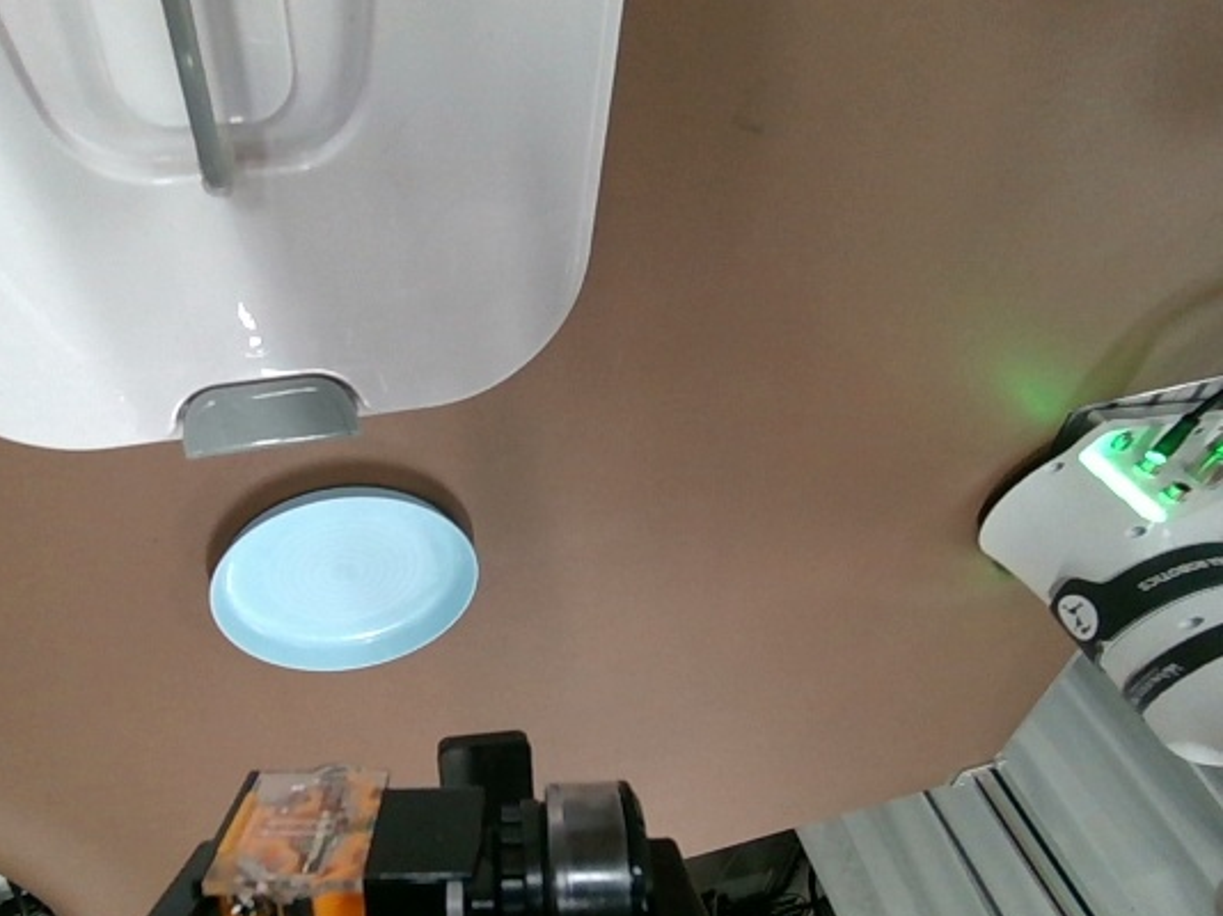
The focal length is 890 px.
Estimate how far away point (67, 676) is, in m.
0.649
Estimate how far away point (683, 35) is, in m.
0.408
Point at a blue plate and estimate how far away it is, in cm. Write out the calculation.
Position in the image: (344, 578)
Edge pixels: (214, 579), (477, 579)
Size in pixels = 477 - 214 = 263 px
True size ≈ 18.3 cm
Depth = focal length * true size / size in pixels = 890 * 18.3 / 263 = 61.9 cm
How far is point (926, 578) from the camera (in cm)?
82.1
